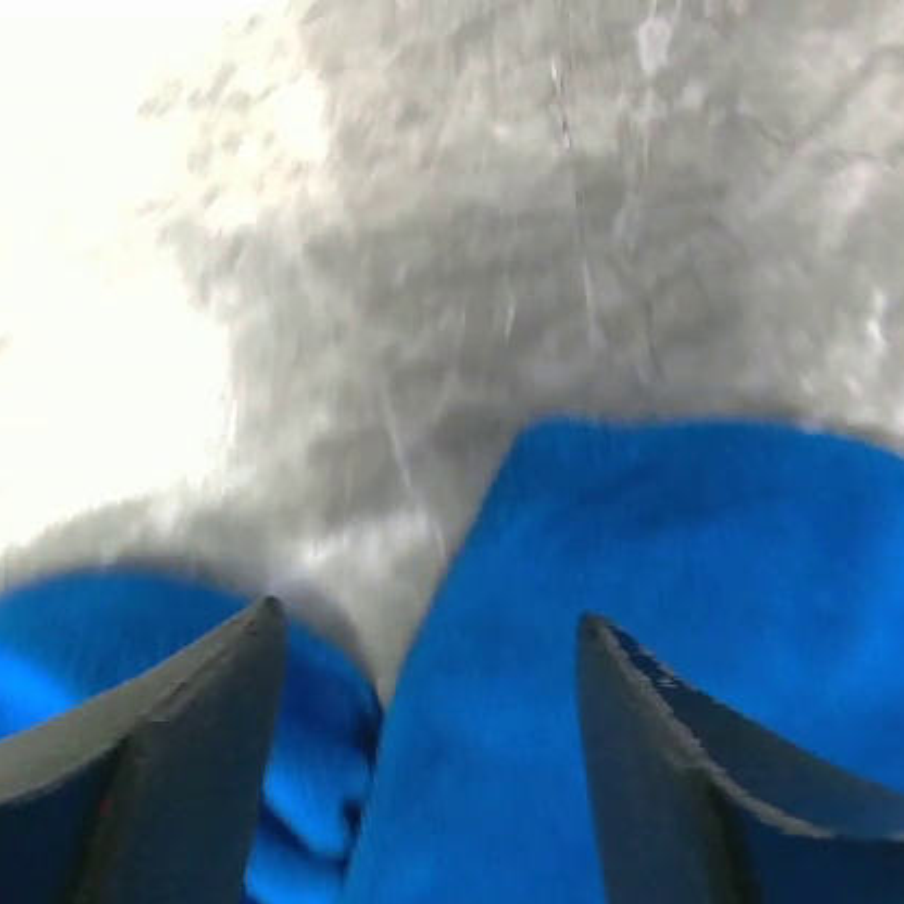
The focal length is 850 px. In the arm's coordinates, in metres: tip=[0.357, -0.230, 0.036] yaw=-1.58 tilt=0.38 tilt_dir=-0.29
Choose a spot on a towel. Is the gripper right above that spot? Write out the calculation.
Towel: pixel (61, 639)
Where the gripper would land: (420, 554)
Gap right in the image ~ -0.069 m
Gap up in the image ~ -0.009 m
Image right, in the arm's axes = (cos(yaw), sin(yaw)) = (cos(-1.58), sin(-1.58)) = (-0.009, -1.000)
Image up, in the arm's axes = (-sin(yaw), cos(yaw)) = (1.000, -0.009)
Move = gap right * image right + gap up * image up = -0.069 * (-0.009, -1.000) + (-0.009) * (1.000, -0.009) = (-0.008, 0.069) m
New position = tip + move = (0.357, -0.230) + (-0.008, 0.069) = (0.349, -0.161) m
Length of the move = sqrt((-0.008)**2 + 0.069**2) = 0.069 m
Lined up (within 0.02 m)? 0.069 >= 0.02, so no
